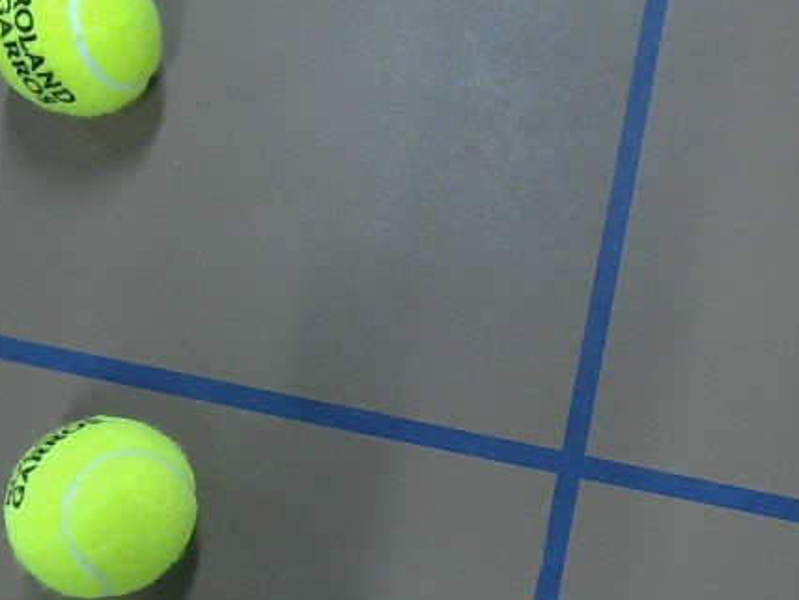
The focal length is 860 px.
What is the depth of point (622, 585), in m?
0.37
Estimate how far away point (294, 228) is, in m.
0.38
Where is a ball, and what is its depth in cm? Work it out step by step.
Position in the image: (101, 507)
Edge pixels: (100, 415), (100, 597)
Apparent size = 597 - 415 = 182 px
Actual size ≈ 6.6 cm
Depth = focal length × actual size / apparent size = 860 × 6.6 / 182 = 31.2 cm
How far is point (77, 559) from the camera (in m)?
0.30
